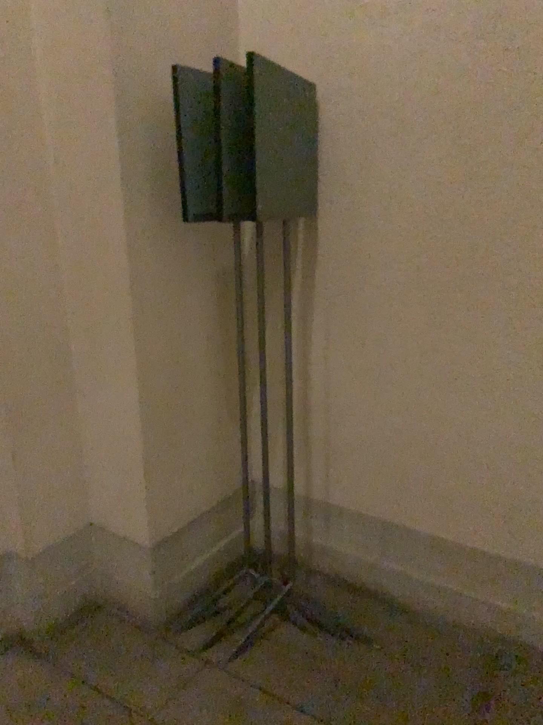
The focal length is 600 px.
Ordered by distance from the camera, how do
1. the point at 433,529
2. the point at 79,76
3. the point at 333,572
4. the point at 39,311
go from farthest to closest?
the point at 333,572
the point at 433,529
the point at 39,311
the point at 79,76

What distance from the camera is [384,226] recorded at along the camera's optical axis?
1923 millimetres

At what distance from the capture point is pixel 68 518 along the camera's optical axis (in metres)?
2.10

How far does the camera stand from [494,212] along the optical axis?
1.72 m

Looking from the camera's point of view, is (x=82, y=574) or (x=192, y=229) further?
(x=82, y=574)

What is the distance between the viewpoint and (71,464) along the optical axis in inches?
81.7

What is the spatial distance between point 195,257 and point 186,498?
2.85ft

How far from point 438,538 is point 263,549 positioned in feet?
2.50

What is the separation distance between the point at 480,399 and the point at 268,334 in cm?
78

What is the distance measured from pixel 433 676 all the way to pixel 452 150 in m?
1.61

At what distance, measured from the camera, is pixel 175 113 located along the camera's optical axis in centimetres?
168

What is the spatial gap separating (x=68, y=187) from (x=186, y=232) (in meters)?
0.39

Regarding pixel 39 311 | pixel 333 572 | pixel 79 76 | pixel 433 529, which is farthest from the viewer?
pixel 333 572

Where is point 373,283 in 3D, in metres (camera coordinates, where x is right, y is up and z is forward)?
(0.34, 0.24, 1.99)

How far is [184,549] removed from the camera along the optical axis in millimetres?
2195

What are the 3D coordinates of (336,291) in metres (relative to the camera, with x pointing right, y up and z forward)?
(0.23, 0.22, 2.07)

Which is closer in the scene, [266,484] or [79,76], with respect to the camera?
[79,76]

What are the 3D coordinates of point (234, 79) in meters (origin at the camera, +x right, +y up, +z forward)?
(-0.10, 0.73, 1.60)

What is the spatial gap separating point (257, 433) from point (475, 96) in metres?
1.37

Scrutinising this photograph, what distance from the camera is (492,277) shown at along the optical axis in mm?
1769

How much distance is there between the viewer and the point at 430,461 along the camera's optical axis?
79.8 inches

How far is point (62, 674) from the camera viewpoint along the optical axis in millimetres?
1913

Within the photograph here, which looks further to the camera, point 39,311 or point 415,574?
point 415,574
